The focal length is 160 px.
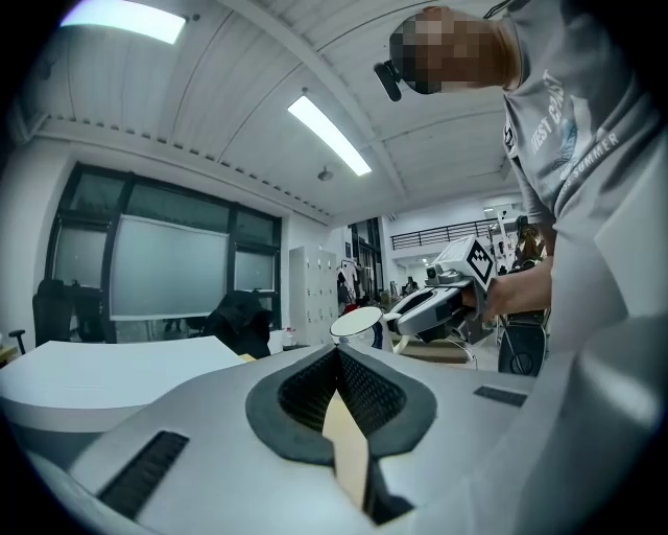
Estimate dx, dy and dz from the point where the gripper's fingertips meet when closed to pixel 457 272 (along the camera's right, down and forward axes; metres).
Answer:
(0.177, -0.046, 0.097)

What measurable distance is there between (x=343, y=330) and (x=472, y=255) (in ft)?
0.696

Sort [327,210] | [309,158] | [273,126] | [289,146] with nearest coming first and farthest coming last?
[273,126]
[289,146]
[309,158]
[327,210]

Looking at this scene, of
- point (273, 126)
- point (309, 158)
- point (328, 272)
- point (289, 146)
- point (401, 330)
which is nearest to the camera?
point (401, 330)

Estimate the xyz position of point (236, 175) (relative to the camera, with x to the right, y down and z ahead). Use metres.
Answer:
(-1.570, -1.462, 2.048)

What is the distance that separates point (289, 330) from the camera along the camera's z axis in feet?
8.203

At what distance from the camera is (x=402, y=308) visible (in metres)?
0.247

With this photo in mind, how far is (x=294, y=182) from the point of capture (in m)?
2.573

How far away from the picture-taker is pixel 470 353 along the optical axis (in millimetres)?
1782

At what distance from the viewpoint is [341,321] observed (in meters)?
0.224

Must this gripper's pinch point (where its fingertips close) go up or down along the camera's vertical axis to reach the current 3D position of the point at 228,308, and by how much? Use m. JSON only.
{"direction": "down", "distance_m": 0.209}

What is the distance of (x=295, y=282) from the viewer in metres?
2.701

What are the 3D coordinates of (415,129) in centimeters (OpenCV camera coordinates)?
(99.4, -172.5, 146.8)

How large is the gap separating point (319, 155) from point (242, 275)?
7.453ft

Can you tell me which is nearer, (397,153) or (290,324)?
(397,153)

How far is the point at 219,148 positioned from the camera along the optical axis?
1.548 meters

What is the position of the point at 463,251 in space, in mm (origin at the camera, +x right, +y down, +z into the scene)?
(185, -23, 192)

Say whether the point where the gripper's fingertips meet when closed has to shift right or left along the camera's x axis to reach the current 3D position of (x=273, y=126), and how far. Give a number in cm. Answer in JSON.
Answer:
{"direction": "left", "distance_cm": 73.7}

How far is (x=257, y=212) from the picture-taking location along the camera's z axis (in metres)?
2.827

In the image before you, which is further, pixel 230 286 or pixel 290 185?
pixel 290 185

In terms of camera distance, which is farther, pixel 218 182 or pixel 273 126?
pixel 218 182

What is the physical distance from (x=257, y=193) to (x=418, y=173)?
2.810m

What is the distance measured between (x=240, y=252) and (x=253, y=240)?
1.180 ft

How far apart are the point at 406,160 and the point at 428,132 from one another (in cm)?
58.8

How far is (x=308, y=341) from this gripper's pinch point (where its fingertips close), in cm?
270.6

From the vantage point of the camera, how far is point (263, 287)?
2.794 m

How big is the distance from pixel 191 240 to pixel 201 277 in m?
0.578
